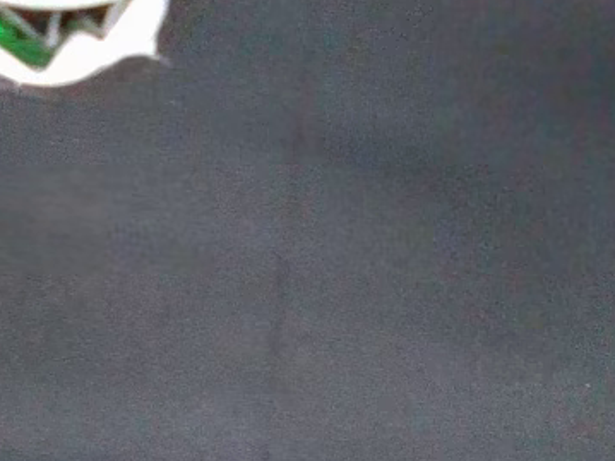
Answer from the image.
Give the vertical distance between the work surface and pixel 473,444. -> Its height is 0.0 centimetres.
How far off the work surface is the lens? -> It's 25.1 centimetres up.
